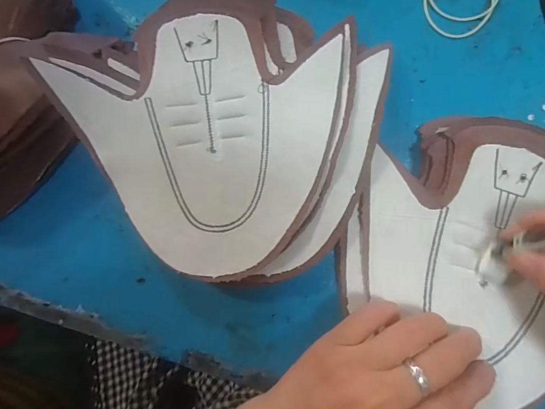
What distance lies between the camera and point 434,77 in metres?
0.24

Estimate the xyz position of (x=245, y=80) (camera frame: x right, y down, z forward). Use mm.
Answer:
(-18, -83, 233)

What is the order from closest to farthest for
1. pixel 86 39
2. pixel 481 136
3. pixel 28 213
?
pixel 481 136, pixel 86 39, pixel 28 213

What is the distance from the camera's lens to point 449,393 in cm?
17.9

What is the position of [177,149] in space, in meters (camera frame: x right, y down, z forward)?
(-0.063, -0.037, 0.240)

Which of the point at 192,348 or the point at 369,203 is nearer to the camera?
the point at 369,203

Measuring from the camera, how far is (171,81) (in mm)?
238

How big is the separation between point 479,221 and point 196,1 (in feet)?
0.78

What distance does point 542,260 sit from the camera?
0.17 meters

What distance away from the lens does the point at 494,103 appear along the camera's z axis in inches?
9.19

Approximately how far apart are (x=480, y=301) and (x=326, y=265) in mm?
101

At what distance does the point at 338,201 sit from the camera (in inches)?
8.82

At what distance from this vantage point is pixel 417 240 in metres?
0.22

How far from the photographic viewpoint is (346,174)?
0.22 metres

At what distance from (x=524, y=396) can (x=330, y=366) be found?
126mm

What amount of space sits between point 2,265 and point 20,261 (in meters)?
0.01

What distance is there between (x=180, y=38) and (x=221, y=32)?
0.091 ft

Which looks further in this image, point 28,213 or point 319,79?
point 28,213

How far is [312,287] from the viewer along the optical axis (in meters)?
0.25

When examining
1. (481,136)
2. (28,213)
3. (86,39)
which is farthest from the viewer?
(28,213)

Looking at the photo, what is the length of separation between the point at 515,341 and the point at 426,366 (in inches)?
3.15

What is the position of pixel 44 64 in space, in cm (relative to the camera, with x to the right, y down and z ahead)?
(-13.6, -8.4, 22.1)

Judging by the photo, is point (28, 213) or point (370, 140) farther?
point (28, 213)
